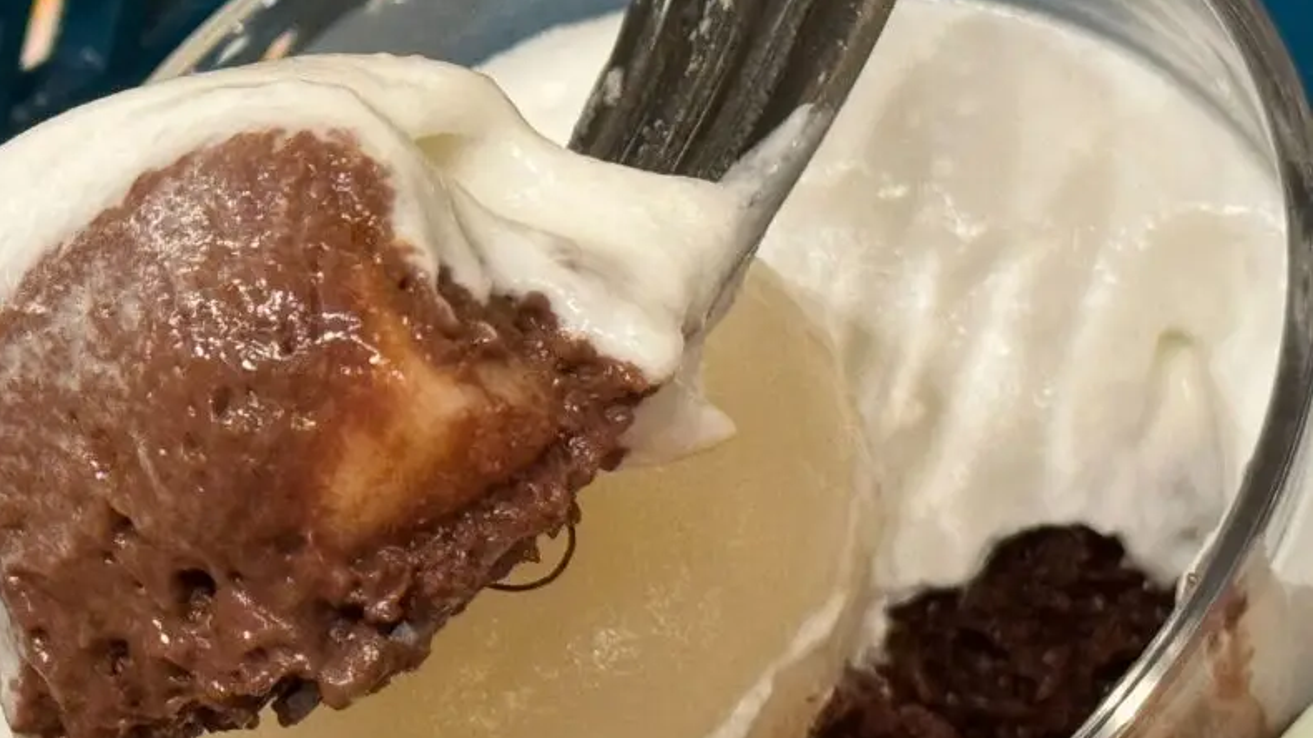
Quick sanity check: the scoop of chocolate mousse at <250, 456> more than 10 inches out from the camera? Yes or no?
no
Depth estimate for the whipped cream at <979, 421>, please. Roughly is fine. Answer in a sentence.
As far as I can tell, the whipped cream at <979, 421> is 7 inches from the camera.
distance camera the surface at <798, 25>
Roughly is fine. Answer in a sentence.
From the viewpoint of this photo, the surface at <798, 25> is 6 inches away.
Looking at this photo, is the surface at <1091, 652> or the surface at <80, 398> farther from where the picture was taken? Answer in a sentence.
Between the surface at <1091, 652> and the surface at <80, 398>, the object deeper in the scene is the surface at <1091, 652>.
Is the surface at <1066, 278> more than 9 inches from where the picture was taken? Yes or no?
no
